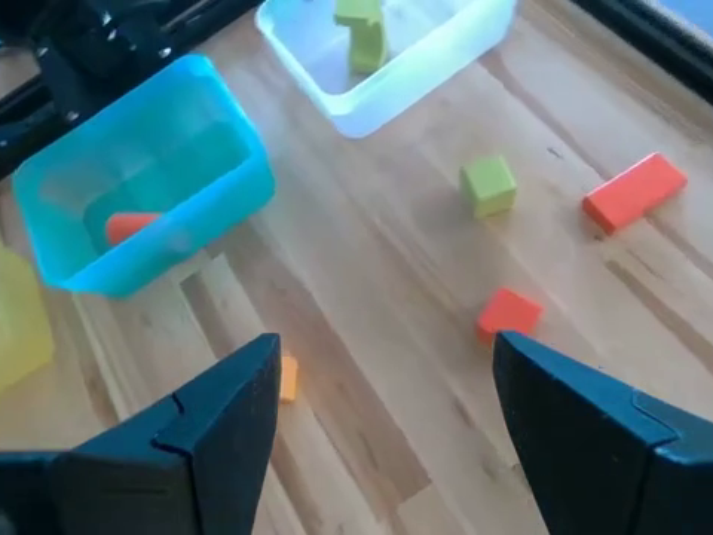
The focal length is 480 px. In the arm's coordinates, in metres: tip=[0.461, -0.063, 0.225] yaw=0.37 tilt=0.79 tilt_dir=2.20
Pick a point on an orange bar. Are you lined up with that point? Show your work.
Orange bar: pixel (615, 205)
Going straight down, the gripper lands at: (448, 428)
Offset right in the image: about 0.123 m
Offset up in the image: about 0.141 m
Image right, in the arm's axes = (cos(yaw), sin(yaw)) = (cos(0.37), sin(0.37)) = (0.932, 0.362)
Image up, in the arm's axes = (-sin(yaw), cos(yaw)) = (-0.362, 0.932)
Move = offset right * image right + offset up * image up = 0.123 * (0.932, 0.362) + 0.141 * (-0.362, 0.932) = (0.064, 0.176) m
Goal = tip + move = (0.461, -0.063) + (0.064, 0.176) = (0.525, 0.113) m
Length of the move = sqrt(0.064^2 + 0.176^2) = 0.187 m
Lined up (within 0.02 m)? 0.187 >= 0.02, so no
